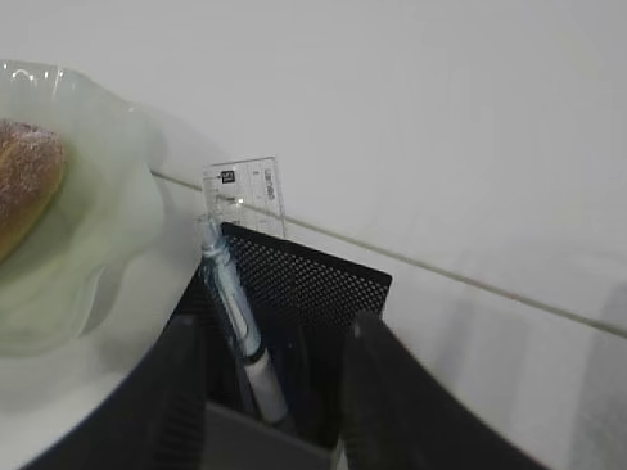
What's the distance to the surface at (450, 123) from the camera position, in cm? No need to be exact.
44

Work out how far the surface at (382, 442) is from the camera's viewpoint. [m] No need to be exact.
0.09

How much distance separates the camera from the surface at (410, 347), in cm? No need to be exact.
35

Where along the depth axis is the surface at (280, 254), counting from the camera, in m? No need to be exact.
0.26

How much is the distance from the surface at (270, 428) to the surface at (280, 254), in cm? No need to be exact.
7

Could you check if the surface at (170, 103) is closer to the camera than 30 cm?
Nope.

